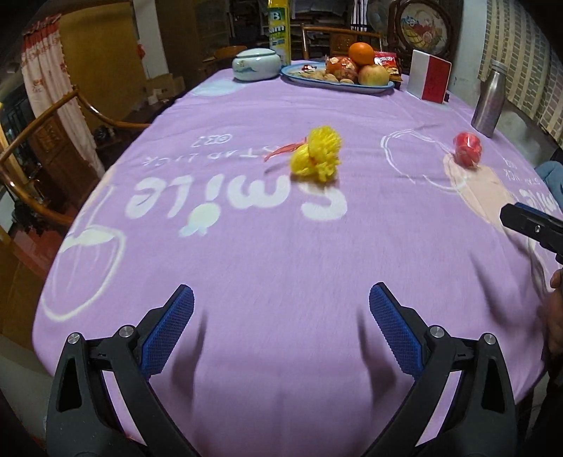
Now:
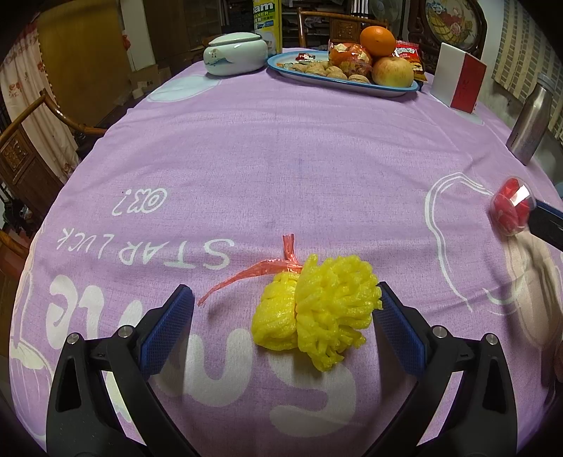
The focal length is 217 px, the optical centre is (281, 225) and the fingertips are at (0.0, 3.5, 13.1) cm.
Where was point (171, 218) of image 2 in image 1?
[238, 143]
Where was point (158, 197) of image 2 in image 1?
[226, 137]
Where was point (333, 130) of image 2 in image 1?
[327, 110]
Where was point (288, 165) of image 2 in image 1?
[303, 124]
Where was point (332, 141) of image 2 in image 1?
[329, 114]
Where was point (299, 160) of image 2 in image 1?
[310, 122]
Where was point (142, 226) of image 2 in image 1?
[219, 147]
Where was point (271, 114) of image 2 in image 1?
[289, 103]
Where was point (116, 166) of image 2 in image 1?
[186, 126]
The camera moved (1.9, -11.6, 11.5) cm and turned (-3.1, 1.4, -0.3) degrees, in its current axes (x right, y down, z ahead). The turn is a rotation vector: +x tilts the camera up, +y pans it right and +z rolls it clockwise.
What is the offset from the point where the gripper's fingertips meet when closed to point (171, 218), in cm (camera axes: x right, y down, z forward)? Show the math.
In image 1: (238, 143)
Lens distortion: too large to triangulate
Depth ~ 14.1 cm
Right of the camera ~ -7.9 cm
Down from the camera ~ -0.5 cm
From the fingertips = (right, down, depth) - fingertips = (-7.9, -0.5, 14.1) - (0.0, 3.5, 13.1) = (-7.9, -4.0, 1.0) cm
Between the fingers? no
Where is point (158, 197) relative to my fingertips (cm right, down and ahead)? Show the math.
In image 1: (226, 137)
Lens distortion: too large to triangulate
Depth ~ 15.4 cm
Right of the camera ~ -9.9 cm
Down from the camera ~ -2.3 cm
From the fingertips = (right, down, depth) - fingertips = (-9.9, -2.3, 15.4) - (0.0, 3.5, 13.1) = (-9.9, -5.8, 2.3) cm
Between the fingers? no
